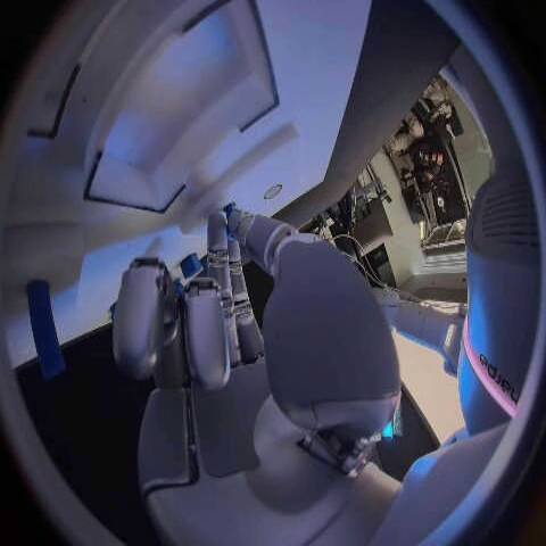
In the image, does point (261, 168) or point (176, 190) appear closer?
point (176, 190)

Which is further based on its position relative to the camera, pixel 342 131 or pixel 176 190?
pixel 342 131

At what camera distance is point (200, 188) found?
0.300 ft

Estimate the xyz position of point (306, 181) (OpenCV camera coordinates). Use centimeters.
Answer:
(5.3, -10.1, 19.3)

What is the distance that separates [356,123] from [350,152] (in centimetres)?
7.6

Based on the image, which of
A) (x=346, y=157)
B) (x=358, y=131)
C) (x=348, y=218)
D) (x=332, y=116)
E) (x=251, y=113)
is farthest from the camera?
(x=348, y=218)

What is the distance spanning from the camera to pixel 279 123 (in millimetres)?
78

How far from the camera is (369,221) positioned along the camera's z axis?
131.4 centimetres

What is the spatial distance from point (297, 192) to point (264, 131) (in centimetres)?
14.8

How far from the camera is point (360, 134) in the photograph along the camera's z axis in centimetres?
14.1

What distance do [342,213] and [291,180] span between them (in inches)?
24.41

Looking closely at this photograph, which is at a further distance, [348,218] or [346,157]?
[348,218]

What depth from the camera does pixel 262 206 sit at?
0.591 ft

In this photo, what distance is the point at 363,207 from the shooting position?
1.339 m

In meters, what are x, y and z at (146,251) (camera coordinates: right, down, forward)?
(-0.106, -0.014, 0.108)

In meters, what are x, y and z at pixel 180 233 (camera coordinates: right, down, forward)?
(-0.079, -0.028, 0.123)

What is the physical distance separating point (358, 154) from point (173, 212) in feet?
0.896

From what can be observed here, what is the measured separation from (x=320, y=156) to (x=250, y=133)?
106mm

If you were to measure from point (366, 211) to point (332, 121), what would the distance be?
63.10 inches

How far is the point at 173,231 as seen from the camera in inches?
4.47

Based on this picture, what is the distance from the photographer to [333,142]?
131 millimetres

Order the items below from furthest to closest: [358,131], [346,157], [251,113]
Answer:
[346,157]
[358,131]
[251,113]

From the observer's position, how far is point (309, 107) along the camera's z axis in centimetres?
7.5
